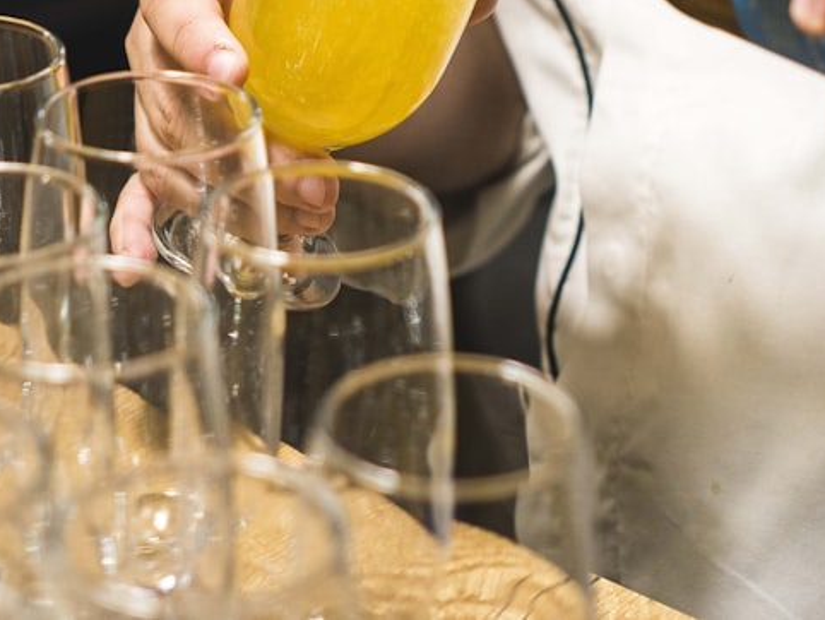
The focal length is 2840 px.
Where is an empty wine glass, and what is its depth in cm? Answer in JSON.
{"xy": [339, 271], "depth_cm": 68.4}
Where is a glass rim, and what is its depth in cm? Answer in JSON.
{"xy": [449, 372], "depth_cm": 66.7}
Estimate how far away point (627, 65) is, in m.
1.116
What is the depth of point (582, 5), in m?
1.139
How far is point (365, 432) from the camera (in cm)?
65.8
